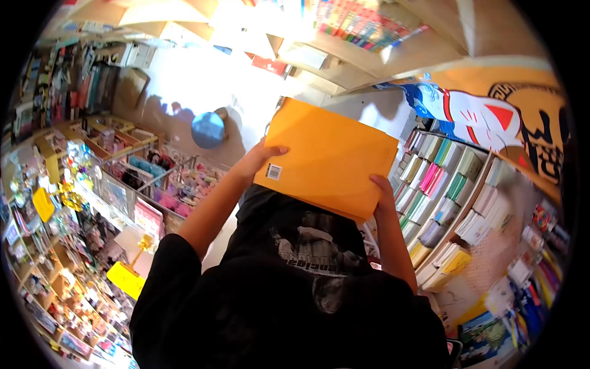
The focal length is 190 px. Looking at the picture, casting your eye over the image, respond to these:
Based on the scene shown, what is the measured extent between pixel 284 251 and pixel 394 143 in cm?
34.8

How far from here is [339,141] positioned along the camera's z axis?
398 mm

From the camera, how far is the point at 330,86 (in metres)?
1.147

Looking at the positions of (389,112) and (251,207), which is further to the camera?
(389,112)

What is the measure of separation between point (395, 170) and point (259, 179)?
4.890 feet

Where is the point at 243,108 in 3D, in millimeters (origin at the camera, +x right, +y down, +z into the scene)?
(-326, -593, 1318)

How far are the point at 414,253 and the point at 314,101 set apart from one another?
1252mm

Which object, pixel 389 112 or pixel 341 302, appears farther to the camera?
pixel 389 112

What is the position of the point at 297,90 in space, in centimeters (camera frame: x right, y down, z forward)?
(7.5, -69.7, 124.6)

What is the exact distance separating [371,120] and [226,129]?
1.142 meters

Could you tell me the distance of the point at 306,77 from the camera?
3.816 ft

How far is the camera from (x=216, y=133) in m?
1.230

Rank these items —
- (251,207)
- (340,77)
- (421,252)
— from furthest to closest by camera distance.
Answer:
(421,252), (340,77), (251,207)

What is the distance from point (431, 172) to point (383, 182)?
92.3cm

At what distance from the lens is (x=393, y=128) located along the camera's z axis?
131.4cm

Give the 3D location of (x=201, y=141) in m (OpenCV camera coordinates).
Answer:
(-0.641, -0.340, 1.289)

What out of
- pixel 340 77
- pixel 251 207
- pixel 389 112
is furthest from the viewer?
pixel 389 112

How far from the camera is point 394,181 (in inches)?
60.53

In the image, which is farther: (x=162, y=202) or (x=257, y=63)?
(x=257, y=63)

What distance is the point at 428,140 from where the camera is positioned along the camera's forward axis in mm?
1098

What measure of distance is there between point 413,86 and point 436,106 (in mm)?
162

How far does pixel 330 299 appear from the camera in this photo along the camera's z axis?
0.675 ft

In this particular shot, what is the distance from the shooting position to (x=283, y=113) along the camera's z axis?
0.384 meters
